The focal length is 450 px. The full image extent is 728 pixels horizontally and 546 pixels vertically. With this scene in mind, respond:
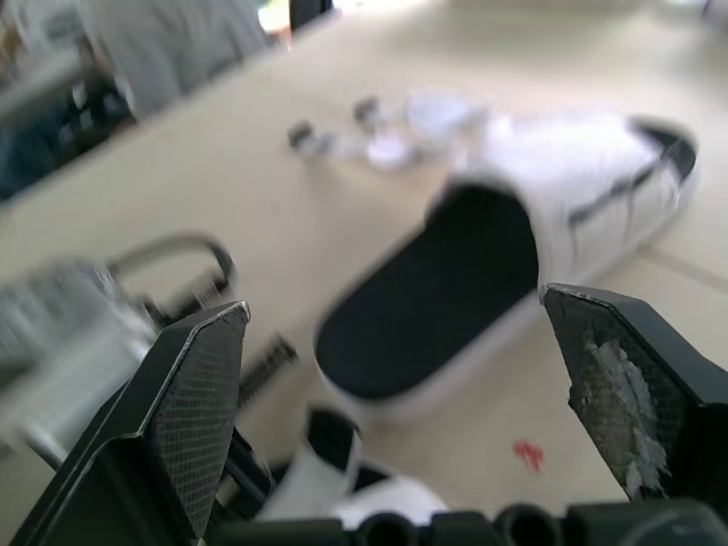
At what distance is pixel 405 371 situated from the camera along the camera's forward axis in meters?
0.204

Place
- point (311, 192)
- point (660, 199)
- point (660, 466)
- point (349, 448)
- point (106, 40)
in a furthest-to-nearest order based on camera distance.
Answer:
point (106, 40)
point (311, 192)
point (660, 199)
point (349, 448)
point (660, 466)

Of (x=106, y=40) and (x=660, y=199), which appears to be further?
(x=106, y=40)

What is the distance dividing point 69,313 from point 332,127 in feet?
0.995

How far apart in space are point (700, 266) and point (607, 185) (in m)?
0.067

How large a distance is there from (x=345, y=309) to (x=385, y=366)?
41 millimetres

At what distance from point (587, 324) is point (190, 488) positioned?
0.244 feet

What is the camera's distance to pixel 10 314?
6.69 inches

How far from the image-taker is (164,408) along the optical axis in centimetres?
6.3

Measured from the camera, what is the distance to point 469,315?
0.697 ft

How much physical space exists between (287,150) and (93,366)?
11.98 inches

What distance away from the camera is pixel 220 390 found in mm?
84

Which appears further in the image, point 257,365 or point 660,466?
point 257,365

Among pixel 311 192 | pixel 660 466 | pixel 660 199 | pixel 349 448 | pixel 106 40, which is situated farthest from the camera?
pixel 106 40

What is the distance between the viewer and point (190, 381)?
0.234 ft

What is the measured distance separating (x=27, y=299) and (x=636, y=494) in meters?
0.208

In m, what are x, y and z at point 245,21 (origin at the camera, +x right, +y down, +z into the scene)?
(-0.247, -0.518, 0.887)

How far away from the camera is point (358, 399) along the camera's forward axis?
203 mm

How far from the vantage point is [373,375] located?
0.207 metres

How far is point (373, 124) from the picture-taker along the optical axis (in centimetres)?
40.0

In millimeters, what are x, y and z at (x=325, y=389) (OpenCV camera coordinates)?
(-20, 57, 222)

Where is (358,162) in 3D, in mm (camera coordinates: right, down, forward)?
(-6, -95, 370)
